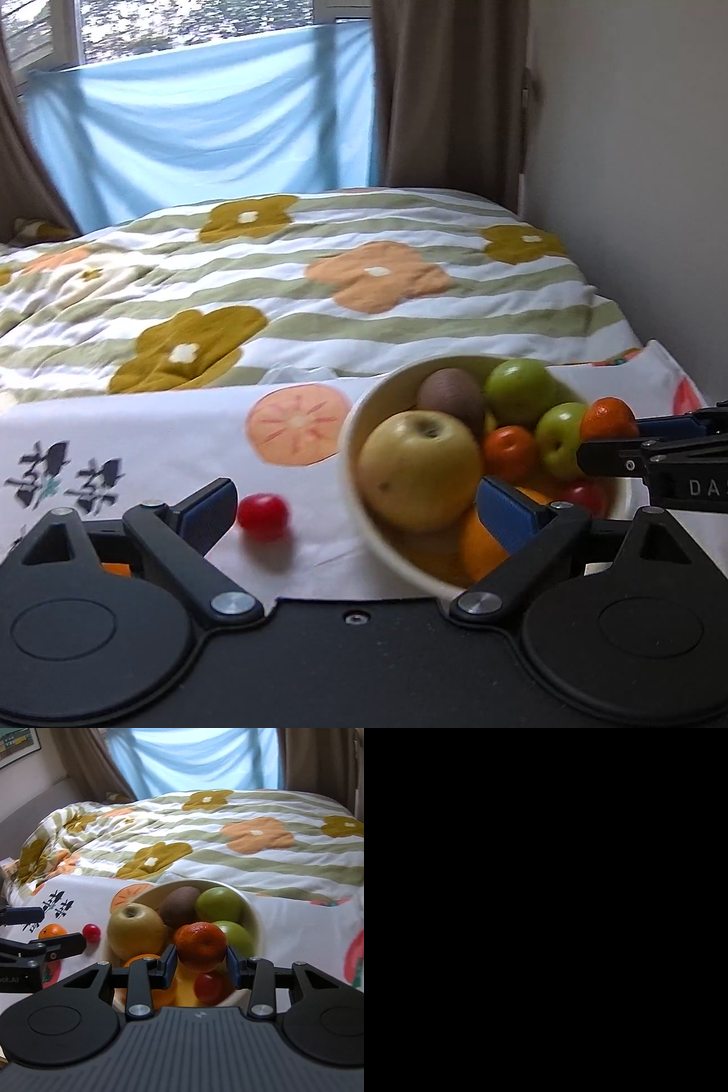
Say the depth of the brown kiwi at 180,906. Give it in cm.
=> 26.2
Camera-wise, the mandarin at 201,945 or the surface at 239,866, which is closer?
=> mandarin at 201,945
What depth would a depth sensor at the camera report for the orange at 52,931 (cm)?
=> 29.6
How far from the cream bowl at 250,907 is the orange at 52,931 (cm)?
=> 30.4
is the cream bowl at 250,907 nearer to camera compared to the red tomato at 211,987
=> no
Is the yellow apple at 135,929 set back farther from the camera than the surface at 55,762?
=> no
What depth does the camera see the surface at 71,846 at (cm)?
=> 109.6
